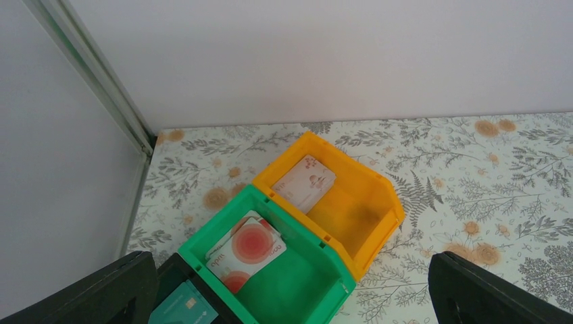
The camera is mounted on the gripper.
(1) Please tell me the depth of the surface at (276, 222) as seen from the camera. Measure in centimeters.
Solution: about 38.7 centimetres
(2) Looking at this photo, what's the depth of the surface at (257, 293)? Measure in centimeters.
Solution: about 38.3 centimetres
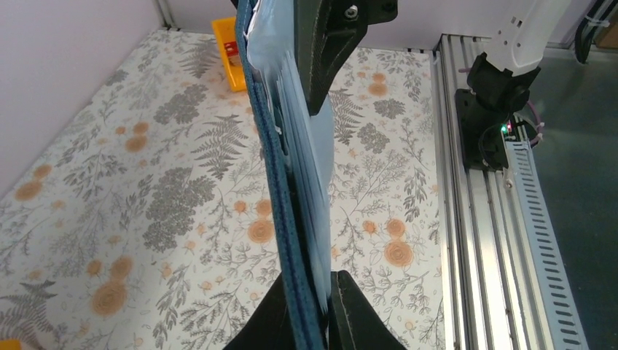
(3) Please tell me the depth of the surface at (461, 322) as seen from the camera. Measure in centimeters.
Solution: about 39.9 centimetres
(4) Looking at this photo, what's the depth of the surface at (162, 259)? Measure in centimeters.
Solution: about 45.0 centimetres
